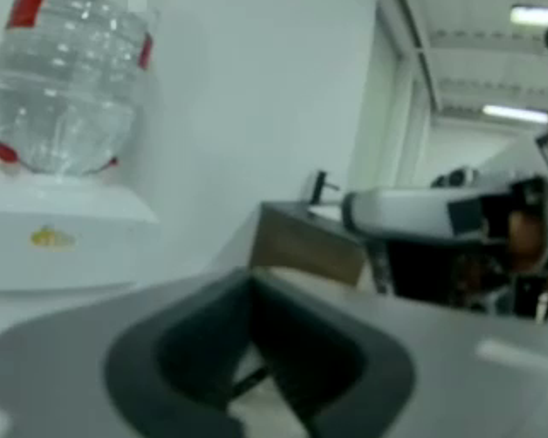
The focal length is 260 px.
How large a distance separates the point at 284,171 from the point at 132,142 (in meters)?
0.677

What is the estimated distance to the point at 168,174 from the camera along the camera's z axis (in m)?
0.680

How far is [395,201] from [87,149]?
1.291 feet

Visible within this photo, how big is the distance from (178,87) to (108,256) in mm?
484

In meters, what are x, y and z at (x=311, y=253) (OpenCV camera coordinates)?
(0.133, 0.123, 0.946)

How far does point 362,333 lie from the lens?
71 mm

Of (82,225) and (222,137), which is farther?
(222,137)

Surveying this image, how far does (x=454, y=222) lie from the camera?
0.493ft

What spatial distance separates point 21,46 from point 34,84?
0.183 ft

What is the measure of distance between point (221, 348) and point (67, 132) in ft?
1.156

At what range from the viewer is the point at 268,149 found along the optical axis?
976 millimetres

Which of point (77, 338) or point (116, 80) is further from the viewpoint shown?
point (116, 80)

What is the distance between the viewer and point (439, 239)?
0.156m

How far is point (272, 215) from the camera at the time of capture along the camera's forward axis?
1.040 metres

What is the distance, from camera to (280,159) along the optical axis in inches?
41.60

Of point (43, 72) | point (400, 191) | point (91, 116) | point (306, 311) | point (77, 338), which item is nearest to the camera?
point (77, 338)

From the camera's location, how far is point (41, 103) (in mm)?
232

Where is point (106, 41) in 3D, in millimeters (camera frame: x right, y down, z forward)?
(-237, -237, 257)

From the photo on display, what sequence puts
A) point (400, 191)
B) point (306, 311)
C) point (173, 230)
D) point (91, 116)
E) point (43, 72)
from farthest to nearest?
1. point (173, 230)
2. point (91, 116)
3. point (43, 72)
4. point (400, 191)
5. point (306, 311)

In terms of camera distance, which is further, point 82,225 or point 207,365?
point 82,225

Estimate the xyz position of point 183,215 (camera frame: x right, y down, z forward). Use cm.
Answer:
(-27.6, -0.3, 77.4)

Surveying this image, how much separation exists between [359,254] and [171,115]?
0.712m

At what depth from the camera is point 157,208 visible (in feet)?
2.283
